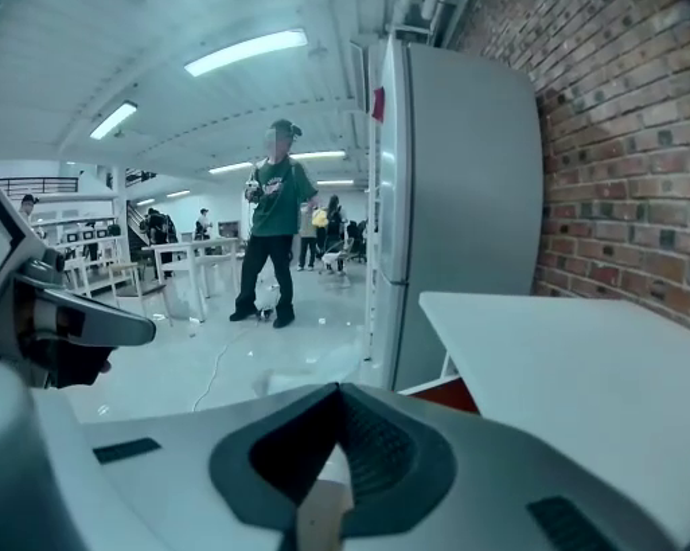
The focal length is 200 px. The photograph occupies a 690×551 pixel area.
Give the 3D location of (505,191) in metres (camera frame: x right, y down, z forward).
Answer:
(0.506, -0.272, 0.527)

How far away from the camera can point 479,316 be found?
233 millimetres

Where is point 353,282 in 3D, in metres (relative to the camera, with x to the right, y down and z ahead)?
(0.127, 0.116, 3.163)

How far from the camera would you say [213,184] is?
13.234ft

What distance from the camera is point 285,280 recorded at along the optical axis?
5.755 ft

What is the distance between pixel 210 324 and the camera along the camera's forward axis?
1719mm

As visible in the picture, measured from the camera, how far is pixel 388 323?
2.189 ft

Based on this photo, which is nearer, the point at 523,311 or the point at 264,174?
the point at 523,311

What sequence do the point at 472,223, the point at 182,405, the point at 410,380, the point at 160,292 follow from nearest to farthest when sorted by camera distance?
the point at 472,223, the point at 410,380, the point at 182,405, the point at 160,292

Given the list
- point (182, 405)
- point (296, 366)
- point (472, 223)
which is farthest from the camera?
point (296, 366)

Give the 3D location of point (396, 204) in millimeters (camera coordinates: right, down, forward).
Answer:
(150, -208, 573)

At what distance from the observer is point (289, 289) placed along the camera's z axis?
5.846ft

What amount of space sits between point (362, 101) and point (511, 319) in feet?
10.330

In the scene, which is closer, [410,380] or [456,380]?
[456,380]

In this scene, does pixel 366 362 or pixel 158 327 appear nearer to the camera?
pixel 366 362

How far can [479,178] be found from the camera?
52.5cm

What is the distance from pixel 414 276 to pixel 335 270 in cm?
333.5

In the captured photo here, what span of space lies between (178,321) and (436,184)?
7.943 ft

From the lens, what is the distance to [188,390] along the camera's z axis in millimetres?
921

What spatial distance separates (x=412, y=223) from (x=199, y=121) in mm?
4160

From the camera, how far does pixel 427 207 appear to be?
558 millimetres

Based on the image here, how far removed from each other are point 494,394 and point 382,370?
67.8cm

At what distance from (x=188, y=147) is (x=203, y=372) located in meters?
4.453
